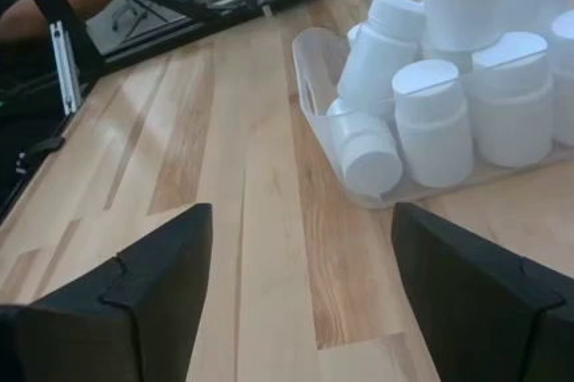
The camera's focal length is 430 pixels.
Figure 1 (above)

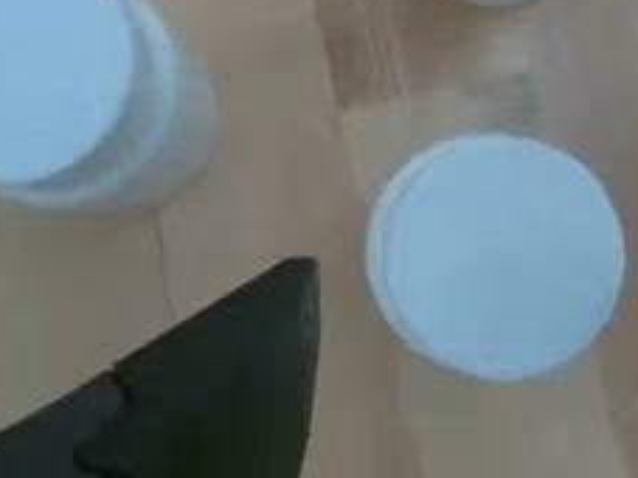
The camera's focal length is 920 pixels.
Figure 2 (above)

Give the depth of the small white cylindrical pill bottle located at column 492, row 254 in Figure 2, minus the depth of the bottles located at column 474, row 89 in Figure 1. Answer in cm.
-10.1cm

